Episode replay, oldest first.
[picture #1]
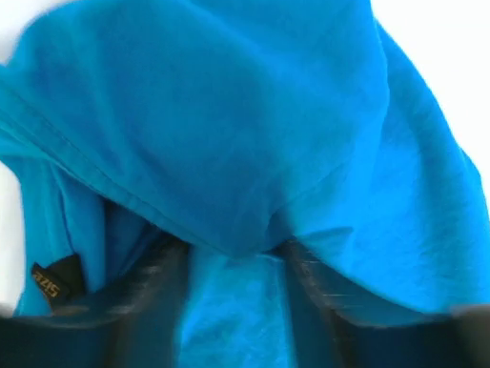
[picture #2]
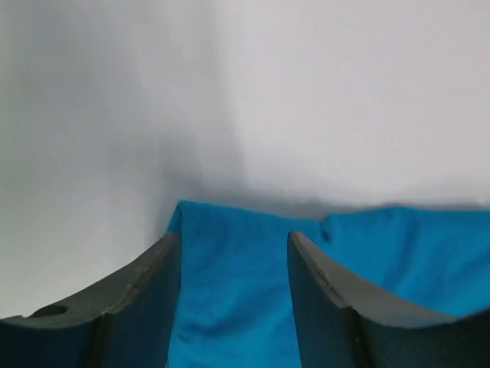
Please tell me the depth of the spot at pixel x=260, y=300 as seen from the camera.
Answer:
8.0 in
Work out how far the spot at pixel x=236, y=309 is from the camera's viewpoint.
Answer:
7.8 in
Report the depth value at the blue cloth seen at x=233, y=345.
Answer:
8.0 in
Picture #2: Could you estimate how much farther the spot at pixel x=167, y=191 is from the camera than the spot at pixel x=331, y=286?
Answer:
4.1 in
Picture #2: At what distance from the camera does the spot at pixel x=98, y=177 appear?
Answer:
7.3 in
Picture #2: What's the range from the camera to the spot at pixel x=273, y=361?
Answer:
8.4 in
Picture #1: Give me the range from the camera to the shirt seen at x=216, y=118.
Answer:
5.1 in
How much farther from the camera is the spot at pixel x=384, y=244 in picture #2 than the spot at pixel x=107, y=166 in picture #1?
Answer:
4.2 in
